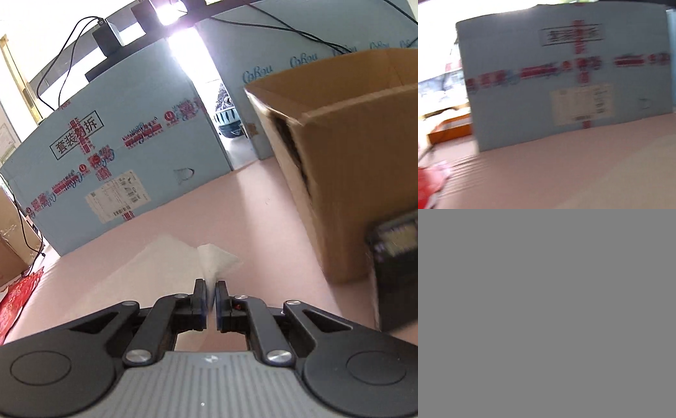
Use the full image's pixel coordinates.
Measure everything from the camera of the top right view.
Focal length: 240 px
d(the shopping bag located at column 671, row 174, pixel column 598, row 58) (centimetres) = 30
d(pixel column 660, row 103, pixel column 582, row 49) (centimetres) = 23
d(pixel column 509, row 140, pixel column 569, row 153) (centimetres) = 15
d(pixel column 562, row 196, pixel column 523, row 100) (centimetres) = 26
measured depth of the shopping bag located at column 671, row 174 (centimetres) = 28
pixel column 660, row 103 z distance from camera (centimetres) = 54
